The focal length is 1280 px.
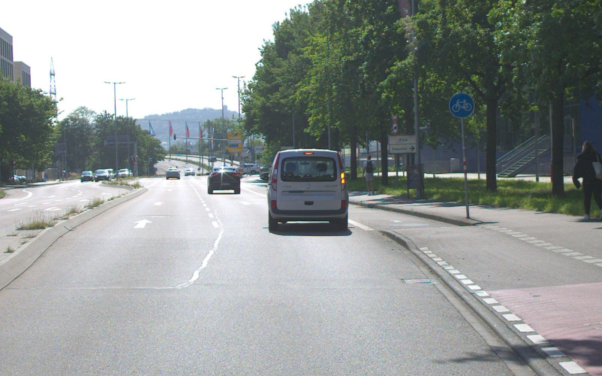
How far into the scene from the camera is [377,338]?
36.6 feet

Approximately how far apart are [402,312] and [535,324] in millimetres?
1692

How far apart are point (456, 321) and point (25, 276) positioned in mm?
6482

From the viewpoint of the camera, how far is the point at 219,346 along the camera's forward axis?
10.4 metres

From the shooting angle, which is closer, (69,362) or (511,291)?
(69,362)

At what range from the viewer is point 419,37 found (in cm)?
4501

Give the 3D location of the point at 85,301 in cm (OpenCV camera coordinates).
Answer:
(-233, 122, 1389)

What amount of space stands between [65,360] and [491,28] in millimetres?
35707

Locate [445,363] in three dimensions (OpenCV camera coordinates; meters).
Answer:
(1.09, 1.32, 9.72)

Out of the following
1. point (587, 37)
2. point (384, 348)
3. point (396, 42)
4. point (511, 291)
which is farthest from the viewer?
point (396, 42)

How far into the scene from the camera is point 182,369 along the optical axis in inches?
368

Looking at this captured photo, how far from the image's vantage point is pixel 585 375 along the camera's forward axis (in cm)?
896

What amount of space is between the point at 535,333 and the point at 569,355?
4.14ft

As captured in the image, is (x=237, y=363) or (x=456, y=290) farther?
(x=456, y=290)

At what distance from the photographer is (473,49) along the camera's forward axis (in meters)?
46.7

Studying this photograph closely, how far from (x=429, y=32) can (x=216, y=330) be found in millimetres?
34817

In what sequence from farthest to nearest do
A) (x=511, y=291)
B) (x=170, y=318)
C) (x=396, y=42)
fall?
(x=396, y=42) → (x=511, y=291) → (x=170, y=318)

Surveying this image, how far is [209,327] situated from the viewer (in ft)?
38.1

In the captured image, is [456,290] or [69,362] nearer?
[69,362]

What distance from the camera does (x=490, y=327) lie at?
11.8 meters

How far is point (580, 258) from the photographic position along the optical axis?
17.9 meters

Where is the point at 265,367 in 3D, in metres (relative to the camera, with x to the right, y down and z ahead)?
(-0.25, 1.31, 9.38)

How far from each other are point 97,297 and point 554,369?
6.41m
